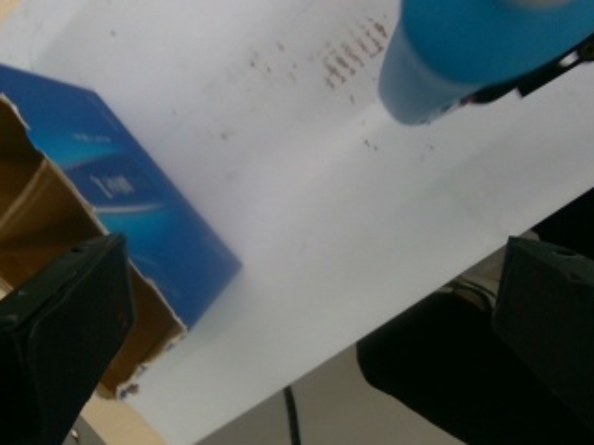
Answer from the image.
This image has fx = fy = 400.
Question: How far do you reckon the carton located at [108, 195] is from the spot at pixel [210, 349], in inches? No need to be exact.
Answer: Approx. 9 inches

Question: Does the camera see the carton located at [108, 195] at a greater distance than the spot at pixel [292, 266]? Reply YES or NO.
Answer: NO

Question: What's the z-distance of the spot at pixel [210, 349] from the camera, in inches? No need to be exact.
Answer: Approx. 18 inches

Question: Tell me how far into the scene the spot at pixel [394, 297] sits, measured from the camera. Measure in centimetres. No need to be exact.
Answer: Approx. 43 centimetres

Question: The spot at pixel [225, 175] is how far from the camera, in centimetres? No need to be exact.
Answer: Approx. 42 centimetres

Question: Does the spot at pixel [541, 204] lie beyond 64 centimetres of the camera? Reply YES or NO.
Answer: NO

